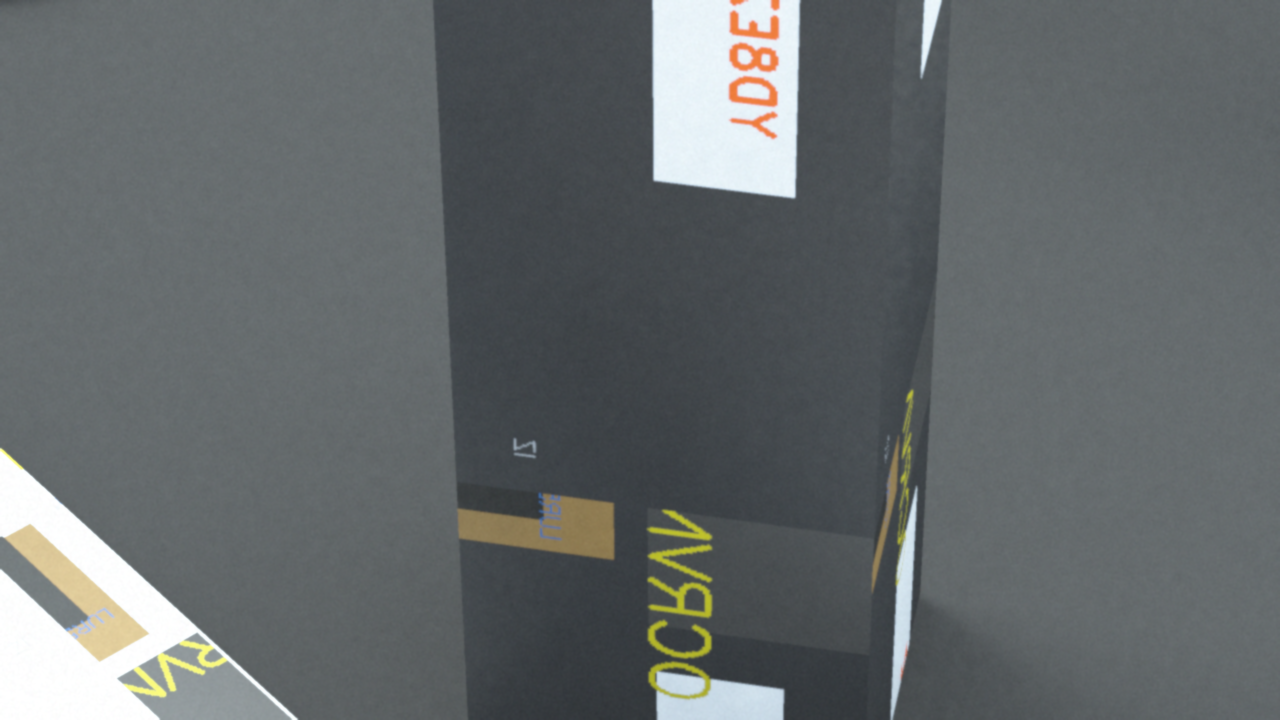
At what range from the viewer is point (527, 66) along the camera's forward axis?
1.938 feet

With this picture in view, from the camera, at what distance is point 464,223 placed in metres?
0.612

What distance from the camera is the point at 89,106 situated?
84.0 cm

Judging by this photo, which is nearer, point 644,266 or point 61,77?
point 644,266

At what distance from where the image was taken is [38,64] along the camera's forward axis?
0.851m

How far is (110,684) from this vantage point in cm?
70.2

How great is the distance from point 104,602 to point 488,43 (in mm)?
169

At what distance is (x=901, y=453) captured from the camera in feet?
2.176

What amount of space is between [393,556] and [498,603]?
8.1 cm

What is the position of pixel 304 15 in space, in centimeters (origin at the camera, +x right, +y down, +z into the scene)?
(-6.9, -7.1, 86.3)

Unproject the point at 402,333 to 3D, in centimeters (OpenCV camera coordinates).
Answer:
(-4.5, -0.5, 78.7)

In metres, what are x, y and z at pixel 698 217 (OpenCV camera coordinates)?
(0.008, -0.021, 0.602)

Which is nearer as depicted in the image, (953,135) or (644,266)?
(644,266)

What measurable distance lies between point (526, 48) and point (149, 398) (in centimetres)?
20.6

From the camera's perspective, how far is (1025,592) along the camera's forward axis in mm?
733

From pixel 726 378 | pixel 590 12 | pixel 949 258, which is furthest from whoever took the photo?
pixel 949 258

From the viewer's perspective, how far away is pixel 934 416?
768 mm

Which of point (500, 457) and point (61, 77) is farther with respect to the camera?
point (61, 77)

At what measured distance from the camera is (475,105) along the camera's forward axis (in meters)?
0.597

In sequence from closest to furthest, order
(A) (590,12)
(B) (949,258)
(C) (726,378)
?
(A) (590,12) → (C) (726,378) → (B) (949,258)

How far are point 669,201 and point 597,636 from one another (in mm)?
92

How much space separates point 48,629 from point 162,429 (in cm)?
6.6
